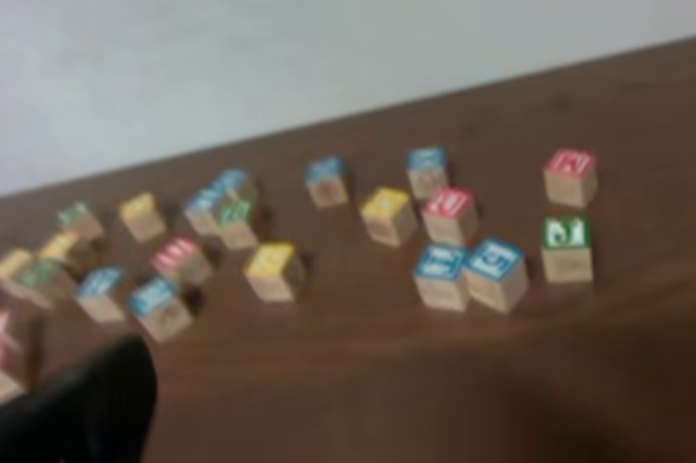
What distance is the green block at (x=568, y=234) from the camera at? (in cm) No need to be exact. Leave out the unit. 36
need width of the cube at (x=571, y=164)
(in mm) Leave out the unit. 38
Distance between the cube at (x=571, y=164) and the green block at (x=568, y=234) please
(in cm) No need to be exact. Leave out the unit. 8
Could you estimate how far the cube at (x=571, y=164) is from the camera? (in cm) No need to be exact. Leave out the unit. 41
